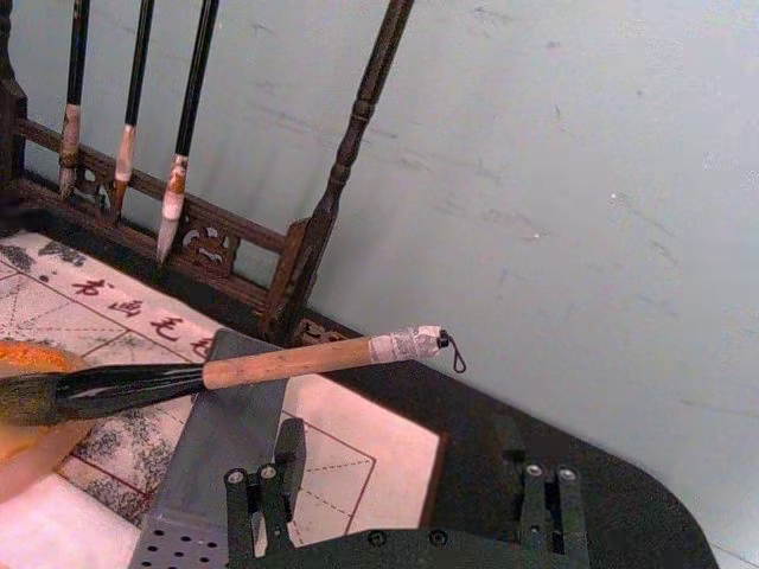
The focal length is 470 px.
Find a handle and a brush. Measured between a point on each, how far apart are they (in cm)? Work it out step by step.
Handle: pixel (412, 343), depth ~ 21.3 cm
Brush: pixel (96, 391), depth ~ 22.7 cm
Gap across the image ~ 15.6 cm
Depth gap = 22.7 - 21.3 = 1.4 cm
Total distance = sqrt(gap across the image**2 + depth gap**2) = sqrt(15.6**2 + 1.4**2) = 15.7 cm
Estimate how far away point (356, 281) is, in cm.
44.6
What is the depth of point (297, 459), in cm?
14.8
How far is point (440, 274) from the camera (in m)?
0.421
